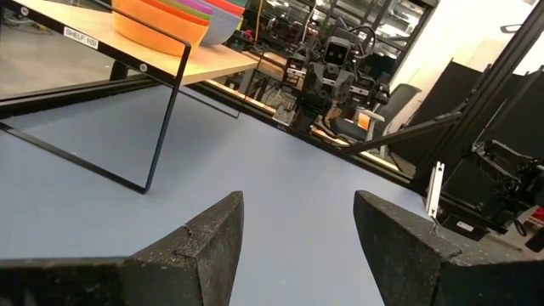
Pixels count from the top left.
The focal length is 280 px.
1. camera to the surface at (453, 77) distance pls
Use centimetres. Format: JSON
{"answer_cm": 375.3}
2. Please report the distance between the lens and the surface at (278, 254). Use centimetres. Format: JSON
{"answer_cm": 33.0}
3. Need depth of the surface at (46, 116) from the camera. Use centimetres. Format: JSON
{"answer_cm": 37.9}
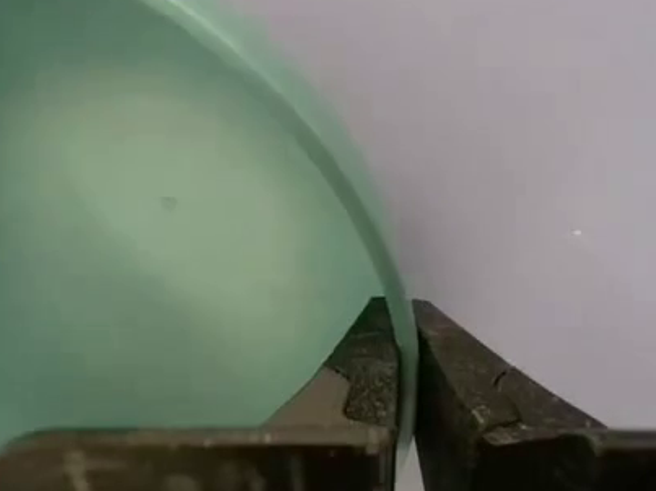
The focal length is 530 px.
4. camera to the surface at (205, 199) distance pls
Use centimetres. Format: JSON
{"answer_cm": 12.8}
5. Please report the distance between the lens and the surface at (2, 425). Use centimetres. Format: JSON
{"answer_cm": 14.4}
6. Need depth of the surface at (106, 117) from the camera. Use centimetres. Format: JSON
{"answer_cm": 12.3}
